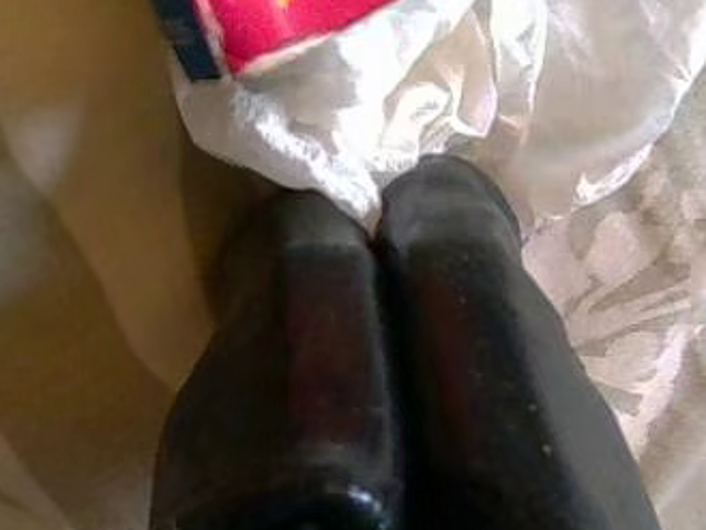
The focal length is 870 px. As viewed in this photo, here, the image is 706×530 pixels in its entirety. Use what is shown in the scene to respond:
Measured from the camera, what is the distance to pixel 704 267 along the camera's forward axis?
123 millimetres

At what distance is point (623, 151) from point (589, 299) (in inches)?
0.99

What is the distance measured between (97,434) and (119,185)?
0.031 meters

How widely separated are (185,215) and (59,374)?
0.074ft

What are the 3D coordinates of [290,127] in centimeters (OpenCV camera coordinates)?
(-0.5, -1.2, 7.4)

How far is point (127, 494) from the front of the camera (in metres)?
0.102

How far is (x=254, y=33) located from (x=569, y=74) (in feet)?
0.141

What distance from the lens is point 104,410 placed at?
0.095 m

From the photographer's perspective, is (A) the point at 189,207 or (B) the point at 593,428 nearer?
(B) the point at 593,428

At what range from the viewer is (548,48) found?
9.2 centimetres

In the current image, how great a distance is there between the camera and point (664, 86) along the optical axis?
97 millimetres

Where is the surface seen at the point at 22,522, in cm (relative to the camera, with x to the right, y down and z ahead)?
(-4.0, 3.1, 10.0)

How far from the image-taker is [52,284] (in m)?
0.085

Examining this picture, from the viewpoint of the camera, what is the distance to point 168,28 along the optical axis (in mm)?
65

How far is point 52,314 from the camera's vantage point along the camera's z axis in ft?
0.284

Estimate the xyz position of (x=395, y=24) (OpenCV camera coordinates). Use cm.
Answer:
(0.4, -2.1, 7.6)

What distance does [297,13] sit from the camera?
0.219 feet
